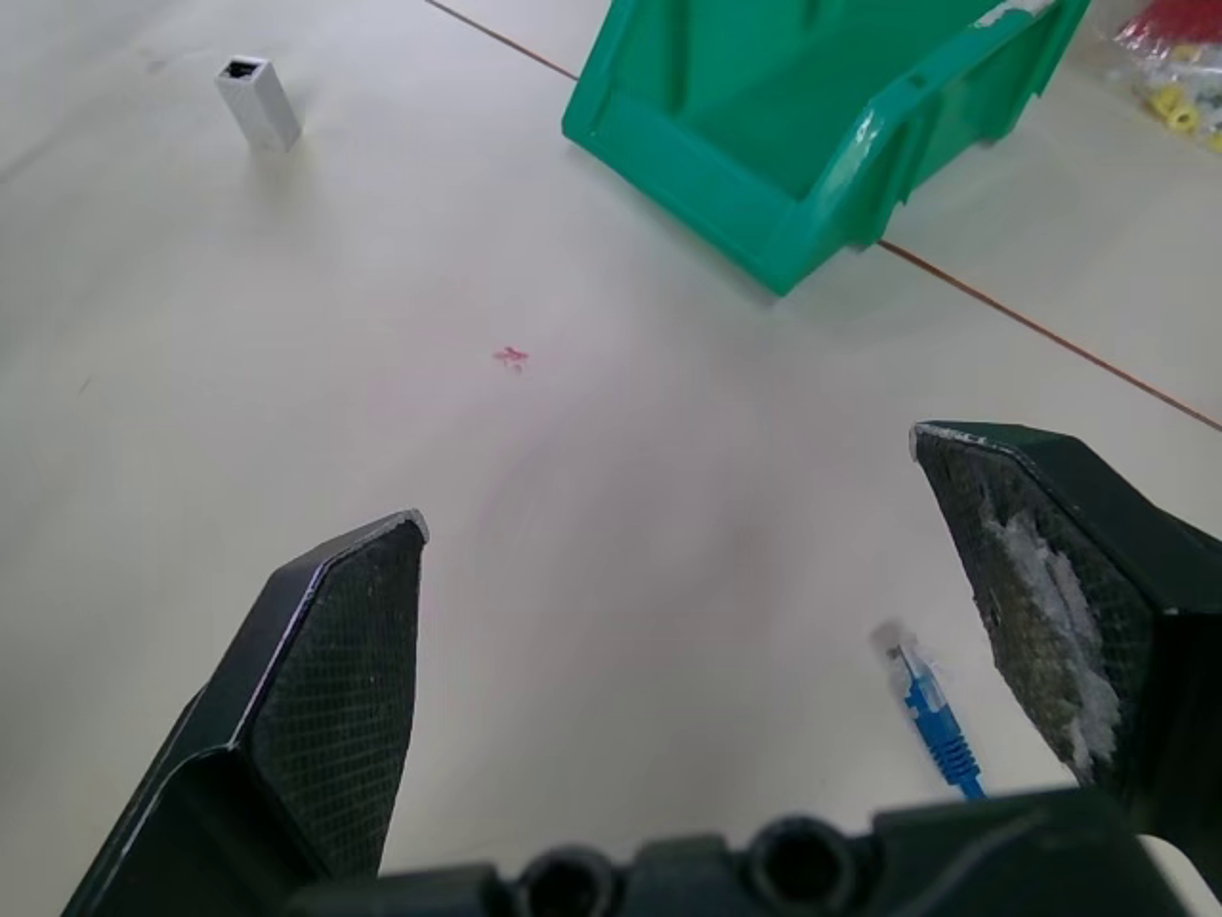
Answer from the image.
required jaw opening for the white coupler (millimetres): 24
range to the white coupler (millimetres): 305
